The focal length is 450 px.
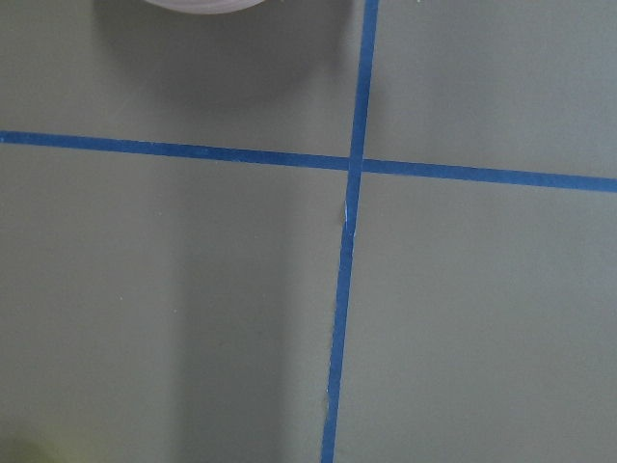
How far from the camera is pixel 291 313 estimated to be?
1.163 ft

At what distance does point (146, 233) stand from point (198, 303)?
0.07 m

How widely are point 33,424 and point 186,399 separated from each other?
13.6 cm

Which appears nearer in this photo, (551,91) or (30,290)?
(551,91)

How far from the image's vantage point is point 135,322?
1.193 ft

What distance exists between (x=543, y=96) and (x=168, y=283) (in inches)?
12.72

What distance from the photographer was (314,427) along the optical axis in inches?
14.08

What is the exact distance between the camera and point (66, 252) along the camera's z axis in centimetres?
36.5

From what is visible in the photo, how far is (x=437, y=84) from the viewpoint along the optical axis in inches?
13.28

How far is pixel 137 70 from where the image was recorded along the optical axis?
1.159ft

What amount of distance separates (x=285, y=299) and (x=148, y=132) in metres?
0.17

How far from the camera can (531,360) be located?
0.34m

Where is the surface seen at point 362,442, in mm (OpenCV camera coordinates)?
(42, 169, 355)

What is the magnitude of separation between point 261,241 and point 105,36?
0.20 meters

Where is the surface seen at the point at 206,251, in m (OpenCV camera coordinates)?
(-0.082, 0.017, 0.357)

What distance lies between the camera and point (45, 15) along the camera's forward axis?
0.36 meters

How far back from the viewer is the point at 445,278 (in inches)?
13.55

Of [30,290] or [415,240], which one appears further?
[30,290]

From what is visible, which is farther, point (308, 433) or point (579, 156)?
point (308, 433)

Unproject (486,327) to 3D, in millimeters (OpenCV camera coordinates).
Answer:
(136, 75, 344)

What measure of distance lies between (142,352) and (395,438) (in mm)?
216
